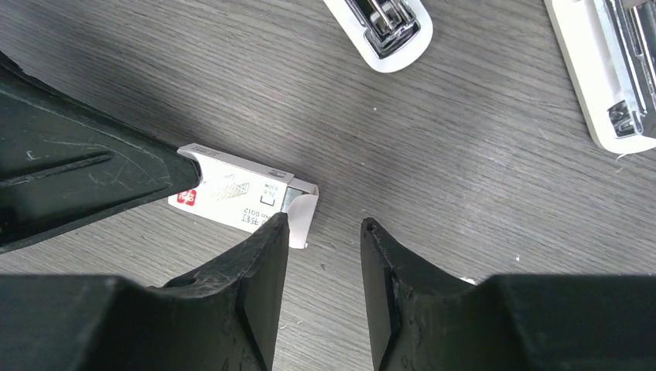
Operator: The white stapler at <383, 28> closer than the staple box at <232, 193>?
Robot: yep
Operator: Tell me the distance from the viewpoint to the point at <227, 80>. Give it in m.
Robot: Around 0.16 m.
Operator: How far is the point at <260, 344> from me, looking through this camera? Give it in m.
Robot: Around 0.09 m.
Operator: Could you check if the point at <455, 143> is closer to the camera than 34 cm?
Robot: yep
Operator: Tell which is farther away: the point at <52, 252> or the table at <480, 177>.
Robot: The point at <52, 252>, it's more distant.
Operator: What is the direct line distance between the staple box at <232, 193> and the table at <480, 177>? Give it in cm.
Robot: That's roughly 11 cm.
